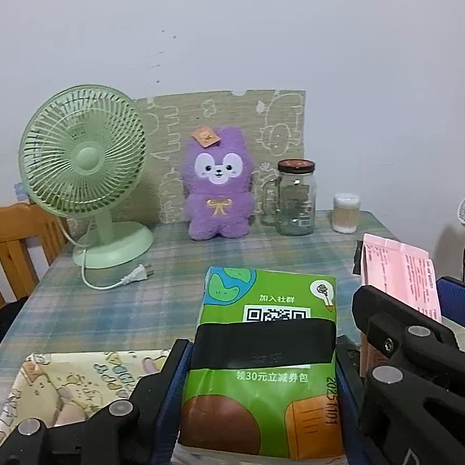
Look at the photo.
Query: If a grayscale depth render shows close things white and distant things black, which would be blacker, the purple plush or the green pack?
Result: The purple plush
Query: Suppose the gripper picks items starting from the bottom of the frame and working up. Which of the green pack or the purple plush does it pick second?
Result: The purple plush
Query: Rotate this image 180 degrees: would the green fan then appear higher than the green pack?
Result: No
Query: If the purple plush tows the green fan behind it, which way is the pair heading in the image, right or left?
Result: Right
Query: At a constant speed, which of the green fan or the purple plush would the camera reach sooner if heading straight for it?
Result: The green fan
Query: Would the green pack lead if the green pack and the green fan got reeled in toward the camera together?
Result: Yes
